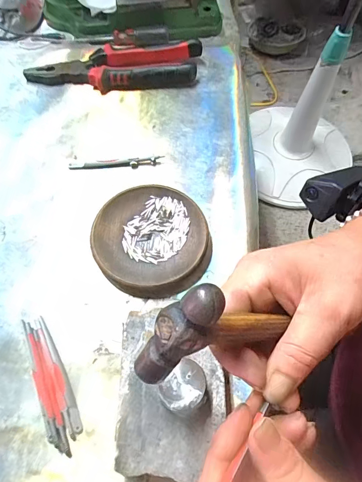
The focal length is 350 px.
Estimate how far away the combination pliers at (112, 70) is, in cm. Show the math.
Opposite edges: (23, 72), (197, 65)
Physical span parallel to the image plane ~ 22.3 cm
Span in the image = sqrt((197 - 23)**2 + (72 - 65)**2) = 174 px
Distance = focal length * physical span / span in the image = 350 * 22.3 / 174 = 44.9 cm
